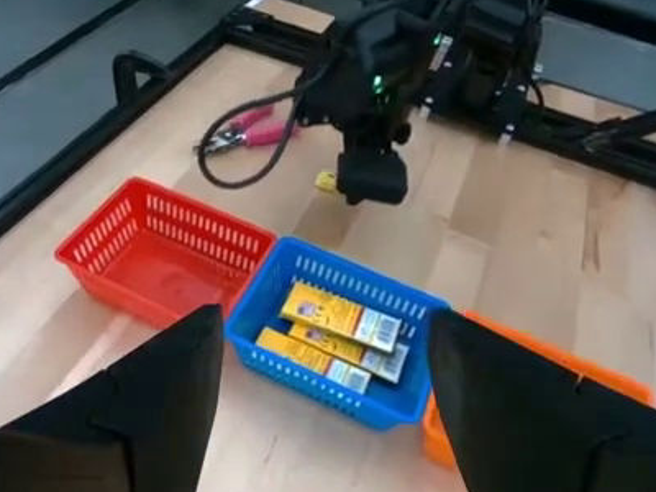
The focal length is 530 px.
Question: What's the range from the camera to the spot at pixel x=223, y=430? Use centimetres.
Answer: Approximately 40.2 centimeters.

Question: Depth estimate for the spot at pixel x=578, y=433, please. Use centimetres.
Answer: Approximately 6.4 centimeters.

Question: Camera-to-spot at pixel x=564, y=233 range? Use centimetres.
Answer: Approximately 62.3 centimeters.

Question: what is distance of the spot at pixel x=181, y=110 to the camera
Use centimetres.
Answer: Approximately 65.4 centimeters.

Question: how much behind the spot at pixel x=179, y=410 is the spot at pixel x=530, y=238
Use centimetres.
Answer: Approximately 53.5 centimeters.

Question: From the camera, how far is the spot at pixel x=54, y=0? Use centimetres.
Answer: Approximately 255.0 centimeters.

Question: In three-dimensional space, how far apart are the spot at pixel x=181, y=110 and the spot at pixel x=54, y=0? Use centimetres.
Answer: Approximately 249.8 centimeters.

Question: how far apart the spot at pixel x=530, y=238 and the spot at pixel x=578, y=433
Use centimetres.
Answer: Approximately 57.9 centimeters.

